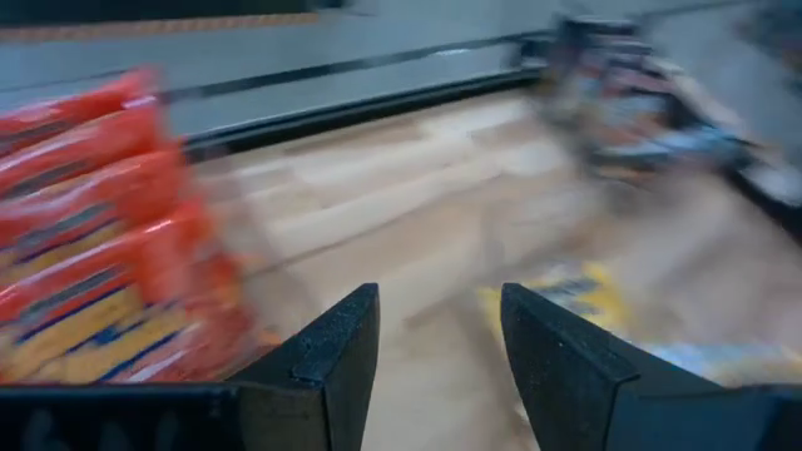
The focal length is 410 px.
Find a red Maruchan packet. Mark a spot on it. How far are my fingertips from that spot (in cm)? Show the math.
Where the fingertips would meet: at (442, 300), depth ≈ 11.0 cm
Red Maruchan packet: at (57, 223), depth ≈ 22.8 cm
Forward = object depth − fingertip depth = 22.8 − 11.0 = 11.8 cm
Right of the fingertips ≈ -20.8 cm
Down from the fingertips ≈ -2.2 cm
Straight-line distance = √(forward² + right² + down²) = √(11.8² + (-20.8)² + (-2.2)²) = 24.0 cm
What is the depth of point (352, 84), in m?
1.86
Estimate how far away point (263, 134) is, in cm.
41.6
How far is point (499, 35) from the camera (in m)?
2.40
